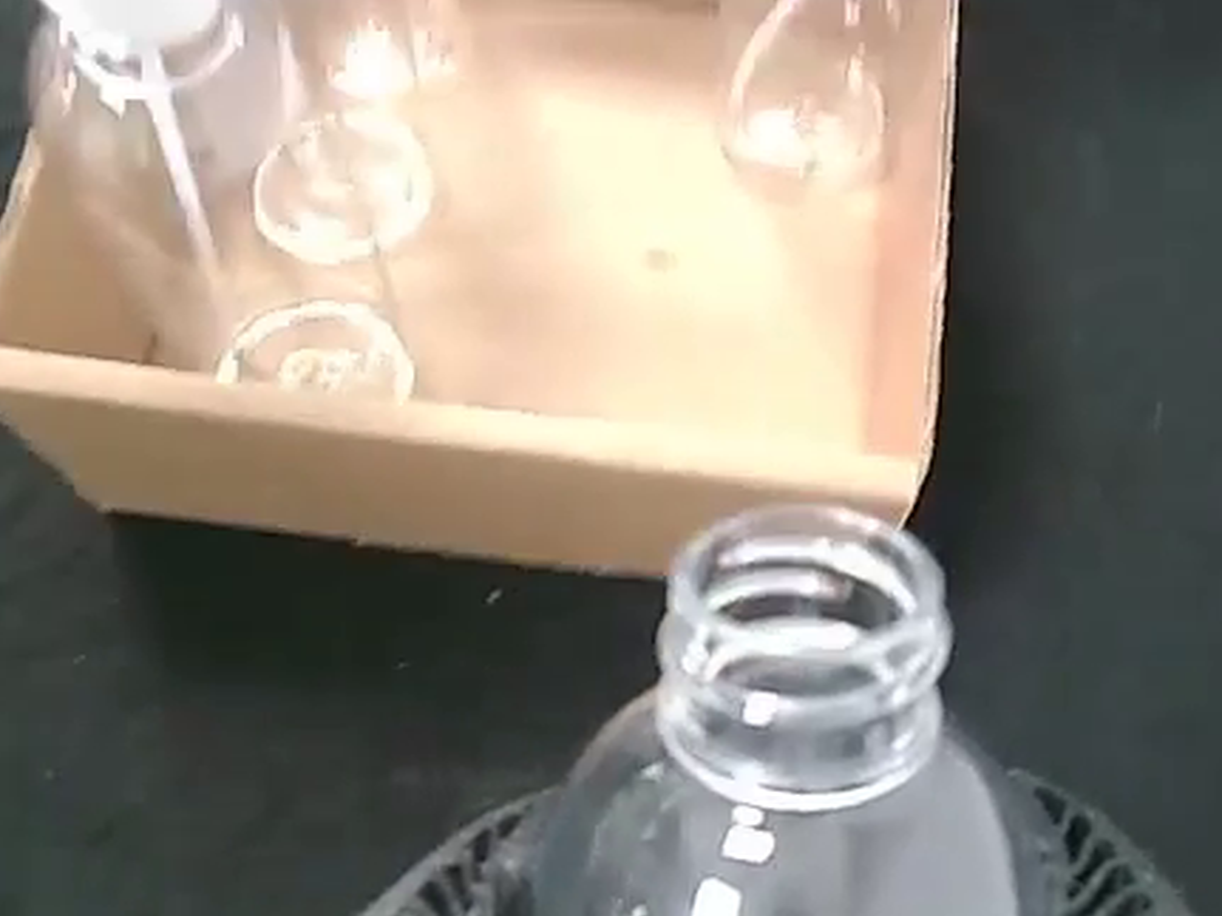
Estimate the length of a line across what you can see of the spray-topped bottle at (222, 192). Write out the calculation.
Real size ≈ 7.2 cm
Edge pixels: (77, 192), (432, 192)
Size in the image = 432 - 77 = 355 px
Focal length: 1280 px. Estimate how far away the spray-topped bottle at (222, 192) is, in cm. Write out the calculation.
Distance from the camera = focal length × real size / size in the image = 1280 × 7.2 / 355 = 26.0 cm
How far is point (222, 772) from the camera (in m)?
0.238
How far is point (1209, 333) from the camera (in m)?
0.282
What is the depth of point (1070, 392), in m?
0.276
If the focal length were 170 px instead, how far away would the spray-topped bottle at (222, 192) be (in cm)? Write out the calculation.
Distance from the camera = focal length × real size / size in the image = 170 × 7.2 / 355 = 3.4 cm
